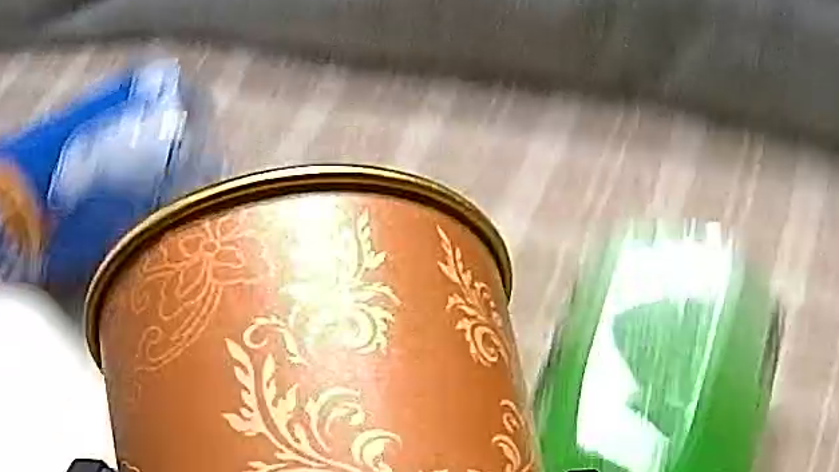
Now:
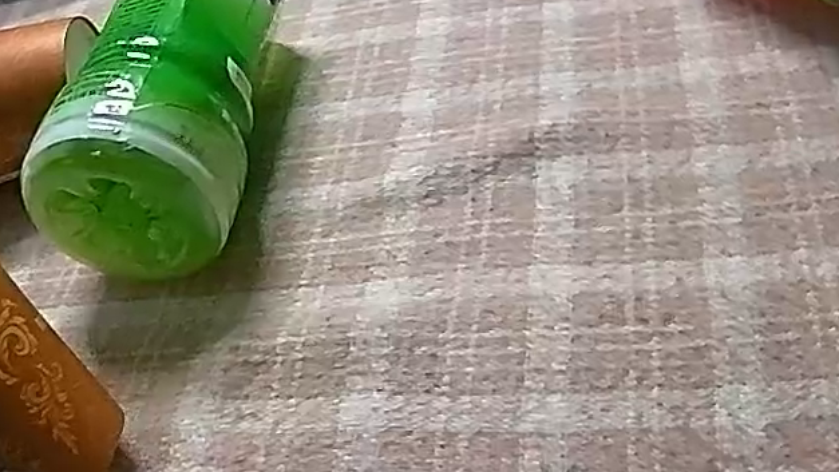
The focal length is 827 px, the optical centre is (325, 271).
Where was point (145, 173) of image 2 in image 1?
out of view
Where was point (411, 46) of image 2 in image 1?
out of view
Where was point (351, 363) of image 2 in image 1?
out of view
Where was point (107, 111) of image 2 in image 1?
out of view
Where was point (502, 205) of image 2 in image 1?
out of view
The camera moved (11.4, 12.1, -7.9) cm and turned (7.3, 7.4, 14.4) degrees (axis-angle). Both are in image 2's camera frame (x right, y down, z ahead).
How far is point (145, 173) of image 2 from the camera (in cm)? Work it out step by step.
Match in image 1: out of view, so can't triangulate
Depth by eye ≈ 22.1 cm
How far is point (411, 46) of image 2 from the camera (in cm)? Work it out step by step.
Match in image 1: out of view, so can't triangulate
Depth by eye ≈ 28.9 cm
